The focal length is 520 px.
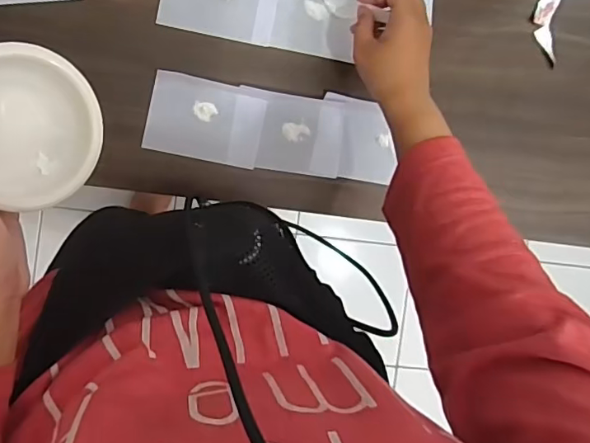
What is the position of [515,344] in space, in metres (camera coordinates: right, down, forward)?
(0.122, 0.066, 0.335)

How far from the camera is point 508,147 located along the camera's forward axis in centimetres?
57.2

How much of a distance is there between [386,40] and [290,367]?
266 millimetres

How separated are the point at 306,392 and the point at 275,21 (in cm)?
33.5

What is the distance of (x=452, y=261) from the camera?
36.9cm

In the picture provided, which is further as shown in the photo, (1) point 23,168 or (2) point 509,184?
(2) point 509,184

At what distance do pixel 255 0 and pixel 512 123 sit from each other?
11.66 inches

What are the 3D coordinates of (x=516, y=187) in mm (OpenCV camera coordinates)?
(223, -41, 580)

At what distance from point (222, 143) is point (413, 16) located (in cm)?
20.1

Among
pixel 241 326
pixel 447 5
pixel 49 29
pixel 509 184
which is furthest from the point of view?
pixel 509 184

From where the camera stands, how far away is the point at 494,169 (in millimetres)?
574

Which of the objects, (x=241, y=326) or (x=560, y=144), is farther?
(x=560, y=144)

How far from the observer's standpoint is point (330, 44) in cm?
49.3

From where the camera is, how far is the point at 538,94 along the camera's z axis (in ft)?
1.846

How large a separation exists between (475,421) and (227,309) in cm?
15.6

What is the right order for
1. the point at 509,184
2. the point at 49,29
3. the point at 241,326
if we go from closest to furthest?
the point at 241,326 < the point at 49,29 < the point at 509,184

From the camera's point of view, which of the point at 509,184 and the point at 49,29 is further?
the point at 509,184

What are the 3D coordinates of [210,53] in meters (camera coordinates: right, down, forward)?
(-0.081, -0.162, 0.469)

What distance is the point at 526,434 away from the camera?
301mm

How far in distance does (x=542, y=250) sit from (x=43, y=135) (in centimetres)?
152.9

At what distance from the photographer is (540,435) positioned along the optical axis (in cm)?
29.2

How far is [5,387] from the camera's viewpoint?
298 millimetres

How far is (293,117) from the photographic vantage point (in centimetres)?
50.0
